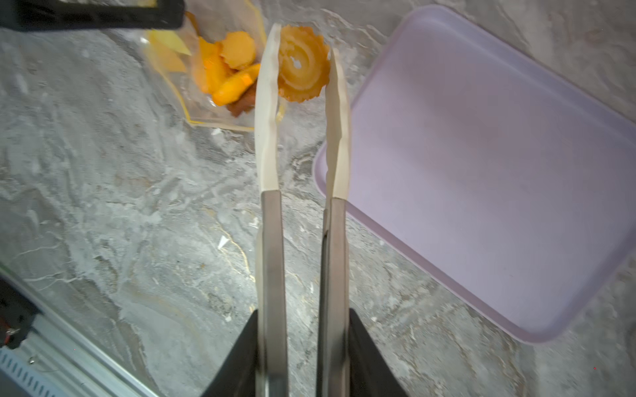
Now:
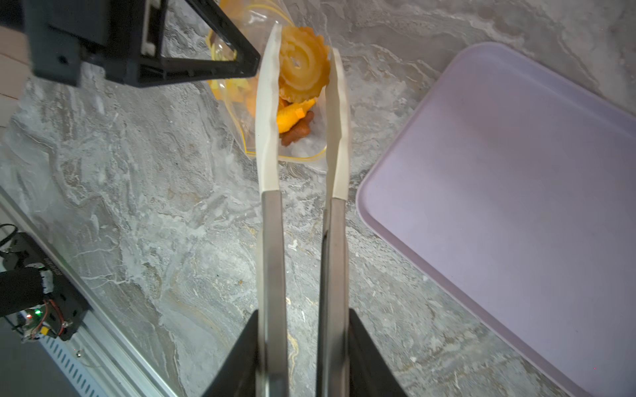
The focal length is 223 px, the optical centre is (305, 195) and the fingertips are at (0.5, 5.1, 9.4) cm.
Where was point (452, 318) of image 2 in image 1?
[407, 277]
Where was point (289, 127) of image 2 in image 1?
[238, 96]
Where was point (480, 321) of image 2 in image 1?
[432, 277]
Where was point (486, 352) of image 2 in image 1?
[437, 303]
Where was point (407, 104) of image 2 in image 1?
[359, 71]
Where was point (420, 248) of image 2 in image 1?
[378, 216]
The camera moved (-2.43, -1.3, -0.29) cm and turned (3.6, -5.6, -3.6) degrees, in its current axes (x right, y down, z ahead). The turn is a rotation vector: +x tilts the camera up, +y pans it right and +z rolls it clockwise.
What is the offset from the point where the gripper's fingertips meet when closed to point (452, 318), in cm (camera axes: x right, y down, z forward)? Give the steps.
In image 1: (407, 277)
Lens distortion: small
Corrected for the turn = (407, 277) rotated by (-3.6, 5.6, 3.6) degrees = (432, 306)
Shift in x = 432 - 452 = -20 px
Pixels from centre = 432 - 305 = 127 px
Depth = (focal length × move right - pixels from centre × move ahead) / shift = (223 × (-2.43) - 127 × (-0.29)) / (-20) = (-541.89 - (-36.83)) / (-20) = -505.06 / (-20) = 25.3 cm
Right of the camera ≈ 16.8 cm
Down from the camera ≈ 13.1 cm
Offset = (right, down, depth) - fingertips = (16.8, 13.1, 25.3) - (0.5, 5.1, 9.4) = (16.3, 8.0, 15.9) cm
Between the fingers? no
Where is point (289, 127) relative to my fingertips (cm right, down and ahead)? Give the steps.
In image 1: (238, 96)
Lens distortion: small
Corrected for the turn = (238, 96) rotated by (-3.6, 5.6, 3.6) degrees = (268, 111)
Shift in x = 268 - 289 = -21 px
Pixels from centre = 268 - 305 = -37 px
Depth = (focal length × move right - pixels from centre × move ahead) / shift = (223 × (-2.43) - (-37) × (-0.29)) / (-21) = (-541.89 - 10.73) / (-21) = -552.62 / (-21) = 26.3 cm
Right of the camera ≈ -1.8 cm
Down from the camera ≈ -7.5 cm
Offset = (right, down, depth) - fingertips = (-1.8, -7.5, 26.3) - (0.5, 5.1, 9.4) = (-2.3, -12.6, 16.9) cm
Between the fingers? no
